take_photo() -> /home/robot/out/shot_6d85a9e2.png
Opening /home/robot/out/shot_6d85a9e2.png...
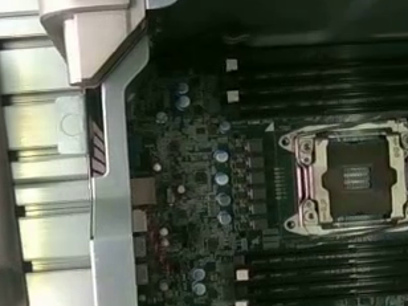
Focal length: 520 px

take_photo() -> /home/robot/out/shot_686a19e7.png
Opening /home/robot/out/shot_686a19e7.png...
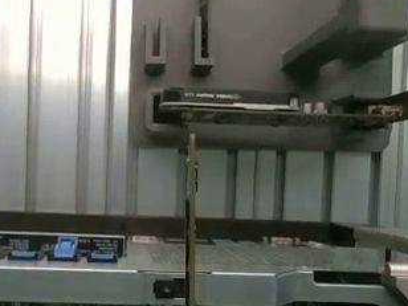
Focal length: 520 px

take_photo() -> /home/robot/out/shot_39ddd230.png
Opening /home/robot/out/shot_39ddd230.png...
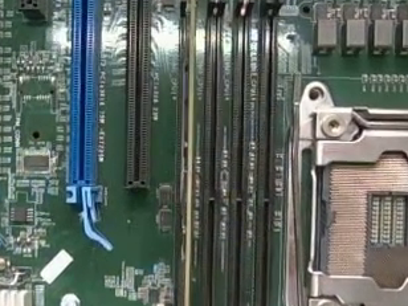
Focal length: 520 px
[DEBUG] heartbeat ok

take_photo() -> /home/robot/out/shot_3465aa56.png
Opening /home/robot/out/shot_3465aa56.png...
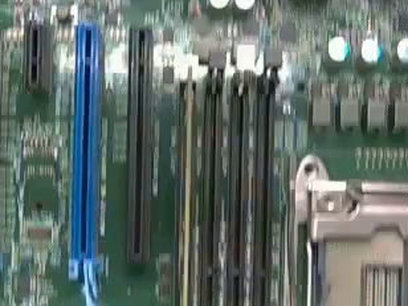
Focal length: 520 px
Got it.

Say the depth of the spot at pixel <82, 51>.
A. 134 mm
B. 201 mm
B.
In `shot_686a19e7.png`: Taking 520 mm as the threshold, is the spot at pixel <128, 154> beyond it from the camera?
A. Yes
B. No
B.
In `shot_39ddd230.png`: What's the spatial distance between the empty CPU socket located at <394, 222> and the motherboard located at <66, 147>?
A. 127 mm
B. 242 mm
A.
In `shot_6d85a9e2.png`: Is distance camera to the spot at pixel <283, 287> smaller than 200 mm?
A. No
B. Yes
A.
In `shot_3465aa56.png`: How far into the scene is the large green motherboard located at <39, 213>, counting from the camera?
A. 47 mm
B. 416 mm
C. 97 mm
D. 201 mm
D.
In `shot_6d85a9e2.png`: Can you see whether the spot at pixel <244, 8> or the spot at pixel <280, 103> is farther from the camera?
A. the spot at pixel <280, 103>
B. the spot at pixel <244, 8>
A.
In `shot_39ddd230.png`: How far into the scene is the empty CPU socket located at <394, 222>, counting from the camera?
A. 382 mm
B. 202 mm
B.
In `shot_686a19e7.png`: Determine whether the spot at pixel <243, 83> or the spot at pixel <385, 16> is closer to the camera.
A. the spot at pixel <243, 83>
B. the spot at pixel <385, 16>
B.
